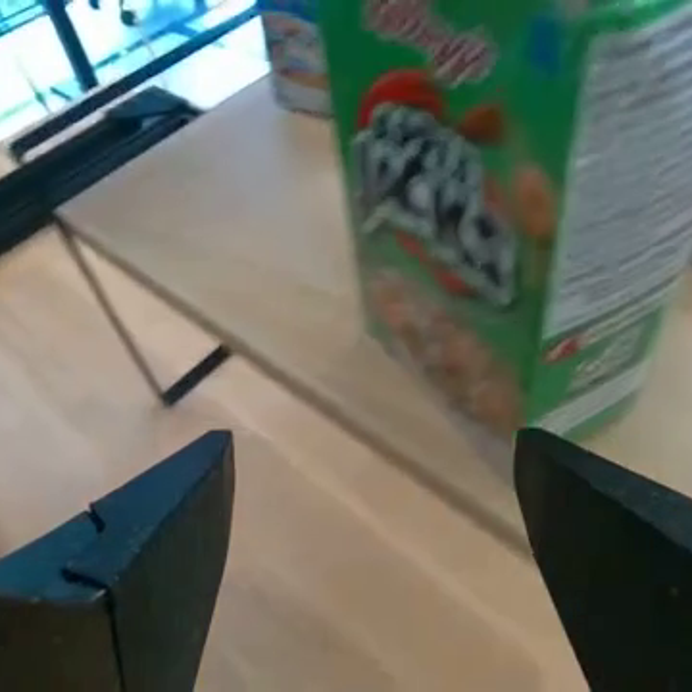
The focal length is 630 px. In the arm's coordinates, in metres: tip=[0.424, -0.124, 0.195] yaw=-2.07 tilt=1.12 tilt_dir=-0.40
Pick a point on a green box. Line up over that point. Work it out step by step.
Green box: pixel (539, 114)
Going straight down, the gripper lands at: (410, 584)
Error right in the picture: about 0.030 m
Error up in the picture: about 0.027 m
Picture right, in the arm's axes = (cos(yaw), sin(yaw)) = (cos(-2.07), sin(-2.07)) = (-0.479, -0.878)
Picture up, in the arm's axes = (-sin(yaw), cos(yaw)) = (0.878, -0.479)
Move = error right * picture right + error up * picture up = 0.030 * (-0.479, -0.878) + 0.027 * (0.878, -0.479) = (0.009, -0.039) m
Goal = tip + move = (0.424, -0.124) + (0.009, -0.039) = (0.433, -0.163) m
Length of the move = sqrt(0.009^2 + (-0.039)^2) = 0.040 m
Lined up before the move (within 0.02 m)? 0.040 >= 0.02, so no
